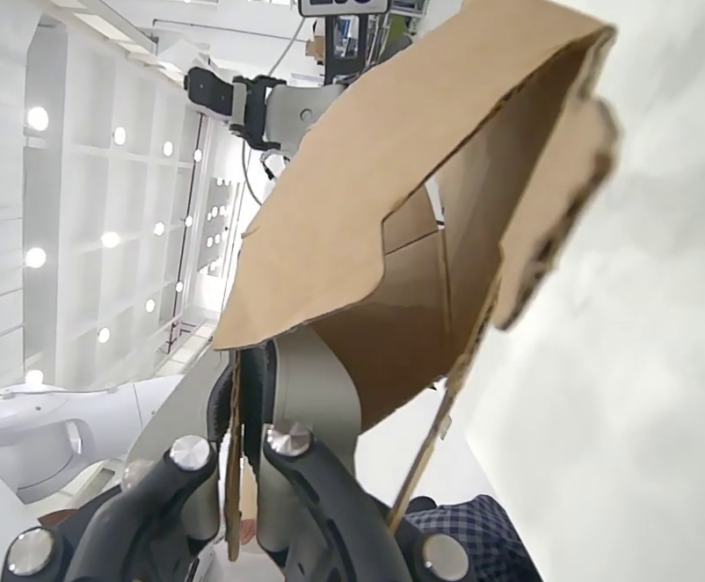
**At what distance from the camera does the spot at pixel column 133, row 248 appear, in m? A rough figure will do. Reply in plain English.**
In this image, the depth of the spot at pixel column 133, row 248 is roughly 5.73 metres.

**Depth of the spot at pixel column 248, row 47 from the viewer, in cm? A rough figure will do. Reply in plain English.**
Looking through the camera, the spot at pixel column 248, row 47 is about 502 centimetres away.

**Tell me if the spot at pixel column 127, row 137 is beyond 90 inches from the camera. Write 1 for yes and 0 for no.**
1

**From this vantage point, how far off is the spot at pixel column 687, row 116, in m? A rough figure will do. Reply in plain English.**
The range from the camera to the spot at pixel column 687, row 116 is 0.31 metres.

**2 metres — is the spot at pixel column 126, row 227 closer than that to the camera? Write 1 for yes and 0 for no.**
0

